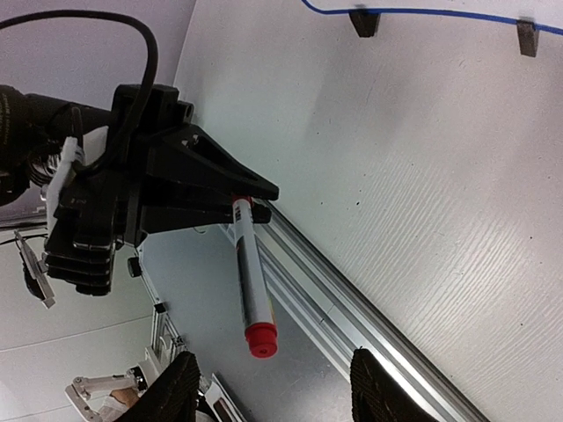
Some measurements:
### How much distance separates the camera from pixel (516, 314)? Use cm.
about 19.0cm

### Compute the depth of pixel (403, 155) in camera coordinates. Use cm.
about 26.0cm

### Between pixel (370, 11) and pixel (401, 400), what's closest to the camera?
pixel (401, 400)

### Work out how far pixel (473, 174) is from the camera's viewpoint. Use cm.
about 21.3cm

### I'm trying to tell which is farther from the camera, pixel (471, 243) or pixel (356, 167).
pixel (356, 167)

### Say how far pixel (471, 243) is from pixel (403, 155). Use cm.
about 10.1cm

